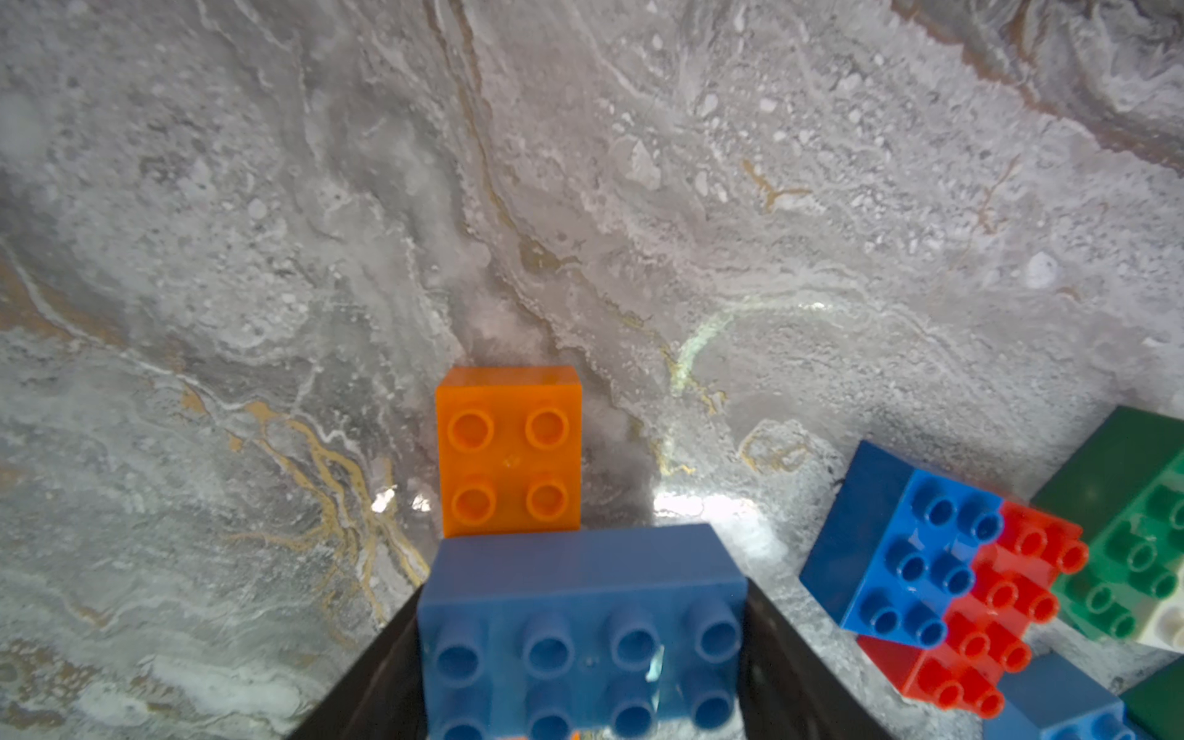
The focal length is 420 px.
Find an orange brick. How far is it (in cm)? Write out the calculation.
Position in the image: (509, 451)
Opposite edges: (438, 452), (580, 451)
Span in pixels = √((580 - 438)² + (452 - 451)²) = 142 px
Physical span ≈ 3.1 cm
Distance = focal length × physical span / span in pixels = 420 × 3.1 / 142 = 9.2 cm
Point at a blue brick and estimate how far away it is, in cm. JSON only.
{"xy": [580, 641], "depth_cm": 8.1}
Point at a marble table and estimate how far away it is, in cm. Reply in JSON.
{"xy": [833, 224], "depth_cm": 11.3}
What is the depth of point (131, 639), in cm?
11.0
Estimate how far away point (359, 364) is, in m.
0.104
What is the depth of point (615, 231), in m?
0.106
